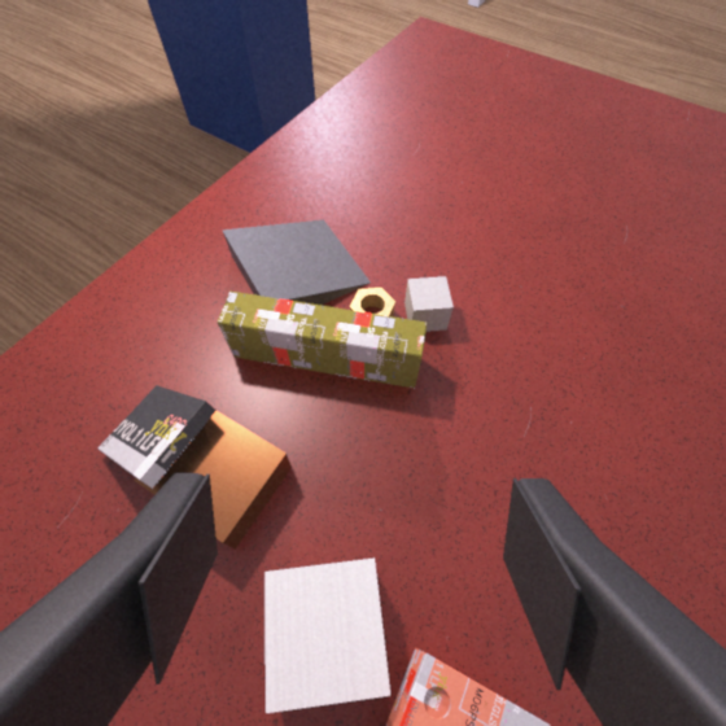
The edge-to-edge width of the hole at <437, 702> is 0.013 m.
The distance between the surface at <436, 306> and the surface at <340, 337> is 0.085 m.
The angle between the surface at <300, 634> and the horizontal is 0°.
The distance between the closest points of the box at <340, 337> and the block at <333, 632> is 0.129 m.
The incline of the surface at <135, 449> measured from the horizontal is 34°.
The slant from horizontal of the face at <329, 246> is 19°.
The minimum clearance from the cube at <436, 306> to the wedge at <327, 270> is 0.036 m.
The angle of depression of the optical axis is 60°.
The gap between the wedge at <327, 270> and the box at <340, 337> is 0.005 m.
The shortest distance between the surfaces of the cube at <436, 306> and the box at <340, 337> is 0.022 m.
